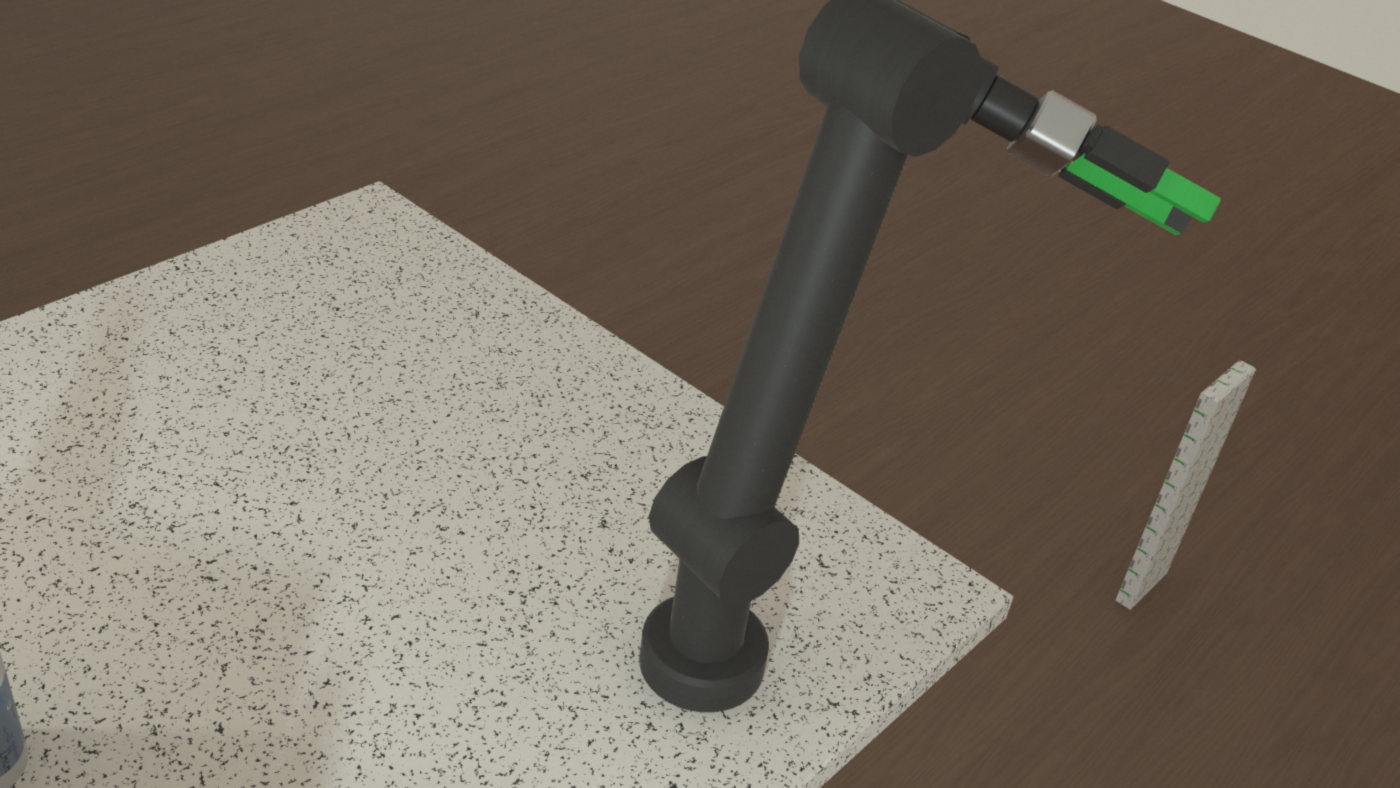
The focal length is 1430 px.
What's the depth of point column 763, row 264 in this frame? Maybe 3.26 m.
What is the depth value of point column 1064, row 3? Depth: 4.72 m.
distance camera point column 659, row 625 It's roughly 1.07 m from the lens.
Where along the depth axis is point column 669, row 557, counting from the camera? About 1.18 m from the camera.
